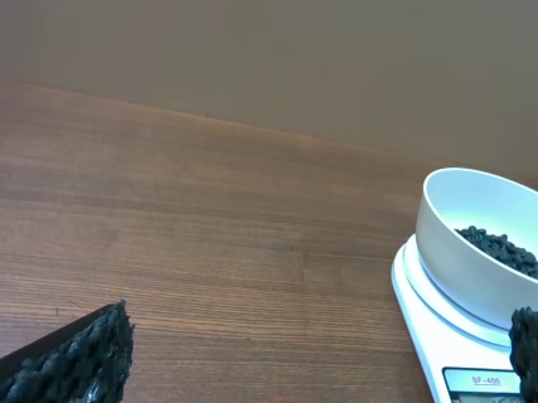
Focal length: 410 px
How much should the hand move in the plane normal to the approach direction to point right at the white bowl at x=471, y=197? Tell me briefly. Shift 5.5 inches right and 4.6 inches down.
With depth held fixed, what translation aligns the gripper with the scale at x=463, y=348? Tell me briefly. Translate 3.9 inches right and 6.8 inches down.
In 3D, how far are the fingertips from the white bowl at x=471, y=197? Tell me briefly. 13.5 inches.
